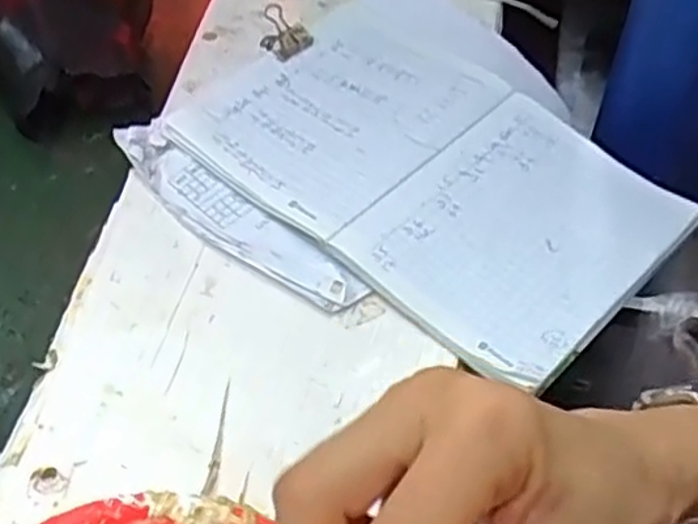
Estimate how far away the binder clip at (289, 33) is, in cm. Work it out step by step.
Edges: (265, 6), (309, 47)
True span ≈ 4.6 cm
Span in pixels = √((309 − 265)² + (47 − 6)²) = 60 px
Focal length ≈ 830 px
Depth = focal length × true span ÷ span in pixels = 830 × 4.6 ÷ 60 = 63.6 cm
